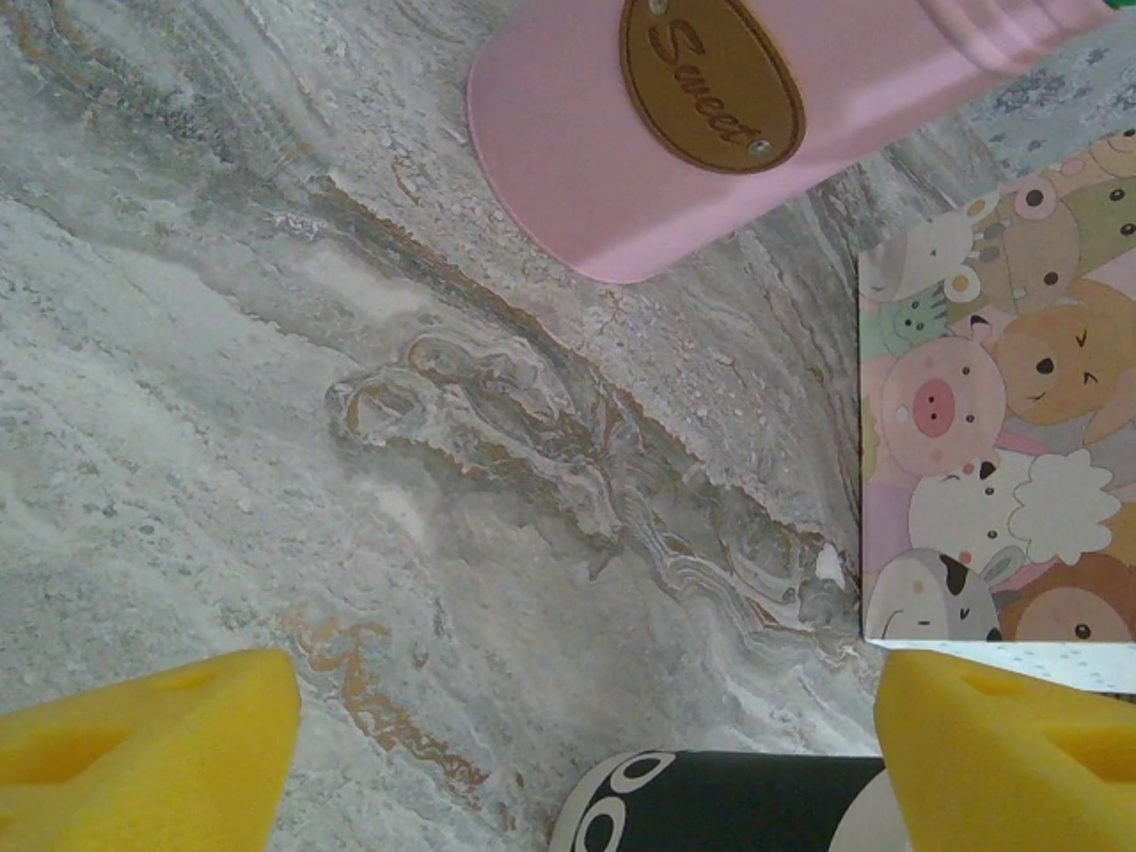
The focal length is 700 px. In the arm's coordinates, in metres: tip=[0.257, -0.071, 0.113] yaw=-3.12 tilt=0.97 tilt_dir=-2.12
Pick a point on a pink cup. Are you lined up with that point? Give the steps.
Pink cup: at (577, 167)
Going straight down, the gripper lands at: (327, 675)
Gap right in the picture ≈ 0.046 m
Gap up in the picture ≈ 0.146 m
Picture right, in the arm's axes = (cos(yaw), sin(yaw)) = (cos(-3.12), sin(-3.12)) = (-1.000, -0.022)
Picture up, in the arm's axes = (-sin(yaw), cos(yaw)) = (0.022, -1.000)
Move = gap right × picture right + gap up × picture up = 0.046 × (-1.000, -0.022) + 0.146 × (0.022, -1.000) = (-0.043, -0.147) m
Target = tip + move = (0.257, -0.071) + (-0.043, -0.147) = (0.214, -0.218) m
Distance to move = √((-0.043)² + (-0.147)²) = 0.153 m
Lined up (within 0.02 m)? 0.153 ≥ 0.02, so no
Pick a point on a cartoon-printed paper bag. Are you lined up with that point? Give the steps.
Cartoon-printed paper bag: at (1000, 306)
Going straight down, the gripper lands at: (327, 675)
Gap right in the picture ≈ 0.260 m
Gap up in the picture ≈ 0.154 m
Picture right, in the arm's axes = (cos(yaw), sin(yaw)) = (cos(-3.12), sin(-3.12)) = (-1.000, -0.022)
Picture up, in the arm's axes = (-sin(yaw), cos(yaw)) = (0.022, -1.000)
Move = gap right × picture right + gap up × picture up = 0.260 × (-1.000, -0.022) + 0.154 × (0.022, -1.000) = (-0.257, -0.160) m
Target = tip + move = (0.257, -0.071) + (-0.257, -0.160) = (0.000, -0.231) m
Distance to move = √((-0.257)² + (-0.160)²) = 0.303 m
Lined up (within 0.02 m)? 0.303 ≥ 0.02, so no
